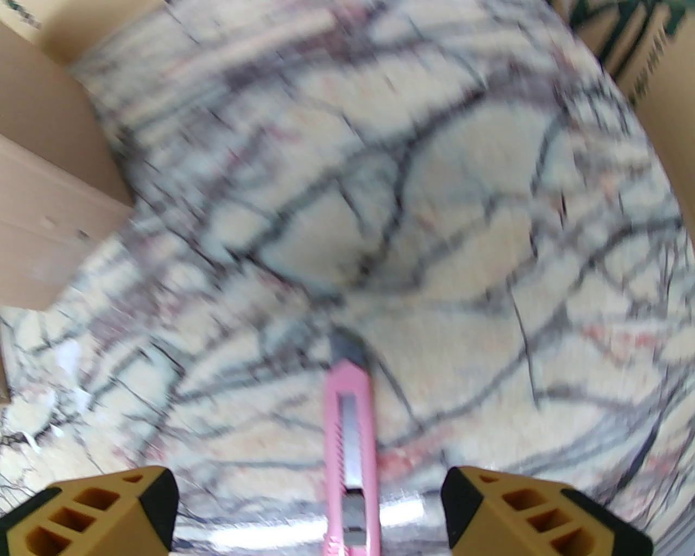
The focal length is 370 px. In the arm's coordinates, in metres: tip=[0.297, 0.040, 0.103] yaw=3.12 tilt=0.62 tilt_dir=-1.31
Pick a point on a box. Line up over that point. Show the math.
Box: at (63, 194)
Spot straight below the gripper: (354, 393)
Offset right in the image ≈ -0.169 m
Offset up in the image ≈ 0.114 m
Image right, in the arm's axes = (cos(yaw), sin(yaw)) = (cos(3.12), sin(3.12)) = (-1.000, 0.022)
Image up, in the arm's axes = (-sin(yaw), cos(yaw)) = (-0.022, -1.000)
Move = offset right × image right + offset up × image up = -0.169 × (-1.000, 0.022) + 0.114 × (-0.022, -1.000) = (0.166, -0.118) m
Goal = tip + move = (0.297, 0.040) + (0.166, -0.118) = (0.463, -0.078) m
Length of the move = √(0.166² + (-0.118)²) = 0.204 m
Already lined up (within 0.02 m)? 0.204 ≥ 0.02, so no
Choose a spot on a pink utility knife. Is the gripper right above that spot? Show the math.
Pink utility knife: at (353, 534)
Spot straight below the gripper: (354, 393)
Offset right in the image ≈ 0.002 m
Offset up in the image ≈ -0.089 m
Image right, in the arm's axes = (cos(yaw), sin(yaw)) = (cos(3.12), sin(3.12)) = (-1.000, 0.022)
Image up, in the arm's axes = (-sin(yaw), cos(yaw)) = (-0.022, -1.000)
Move = offset right × image right + offset up × image up = 0.002 × (-1.000, 0.022) + (-0.089) × (-0.022, -1.000) = (0.000, 0.089) m
Goal = tip + move = (0.297, 0.040) + (0.000, 0.089) = (0.297, 0.129) m
Length of the move = √(0.000² + 0.089²) = 0.089 m
Lined up (within 0.02 m)? 0.089 ≥ 0.02, so no
